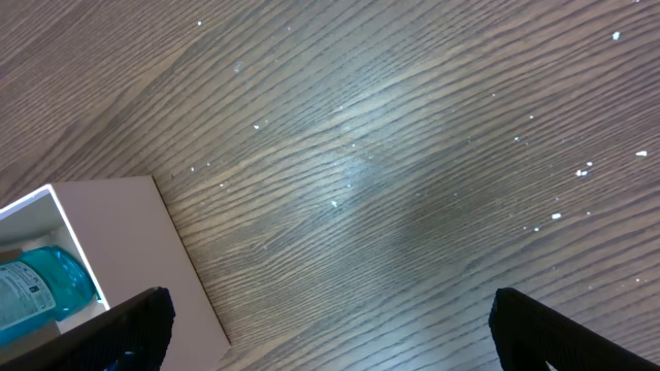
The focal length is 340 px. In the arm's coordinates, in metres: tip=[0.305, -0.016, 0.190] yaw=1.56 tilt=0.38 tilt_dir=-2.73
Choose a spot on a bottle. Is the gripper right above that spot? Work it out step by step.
Bottle: pixel (46, 284)
Spot straight below the gripper: (364, 204)
Offset right in the image ~ -0.292 m
Offset up in the image ~ -0.080 m
Image right, in the arm's axes = (cos(yaw), sin(yaw)) = (cos(1.56), sin(1.56)) = (0.011, 1.000)
Image up, in the arm's axes = (-sin(yaw), cos(yaw)) = (-1.000, 0.011)
Move = offset right * image right + offset up * image up = -0.292 * (0.011, 1.000) + (-0.080) * (-1.000, 0.011) = (0.077, -0.293) m
New position = tip + move = (0.305, -0.016) + (0.077, -0.293) = (0.382, -0.309) m
Length of the move = sqrt(0.077**2 + (-0.293)**2) = 0.303 m
Lined up (within 0.02 m)? 0.303 >= 0.02, so no
